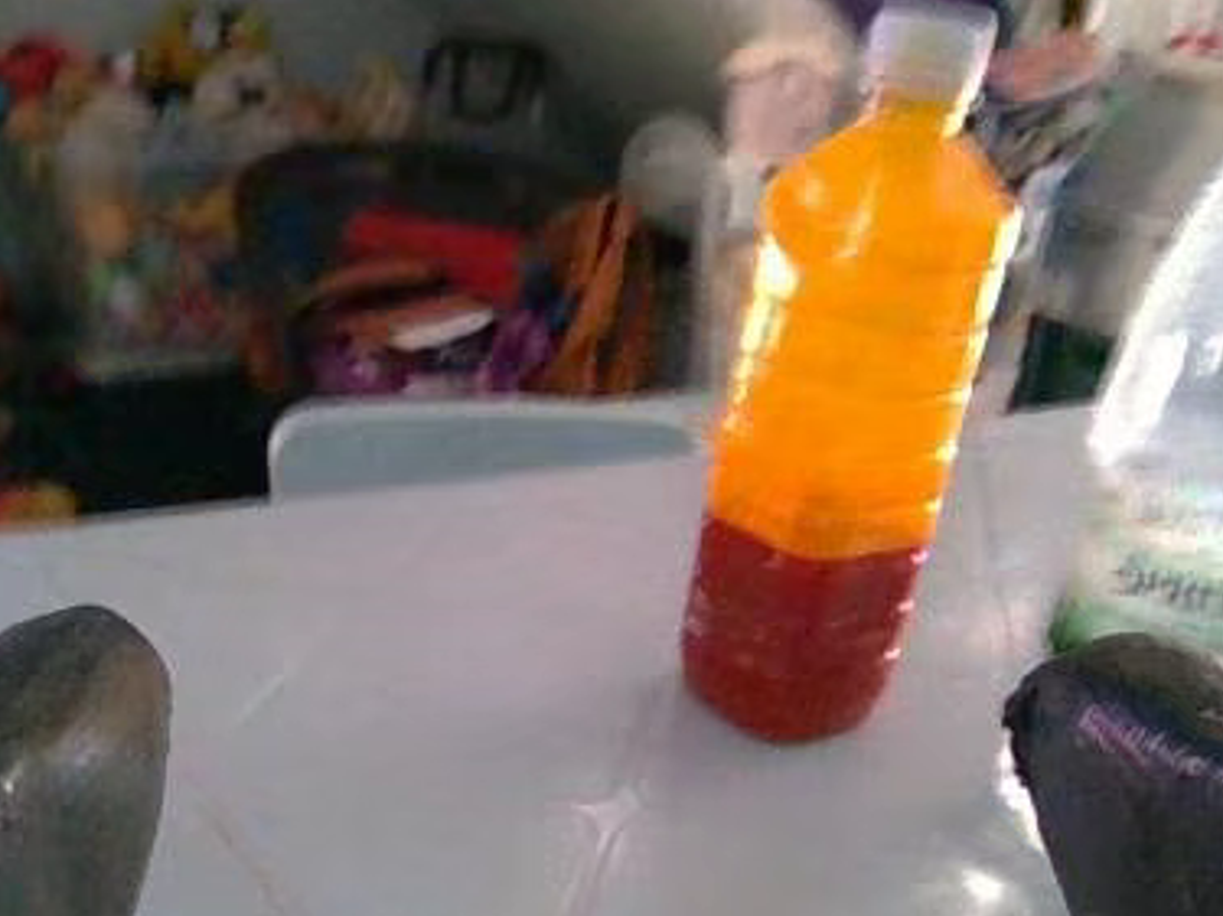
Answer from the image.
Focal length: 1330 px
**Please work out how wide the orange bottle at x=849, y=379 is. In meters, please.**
Close to 0.061 m.

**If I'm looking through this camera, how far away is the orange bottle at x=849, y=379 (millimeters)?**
I'd say 344 mm.

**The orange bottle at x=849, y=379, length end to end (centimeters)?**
19.8 cm or so.

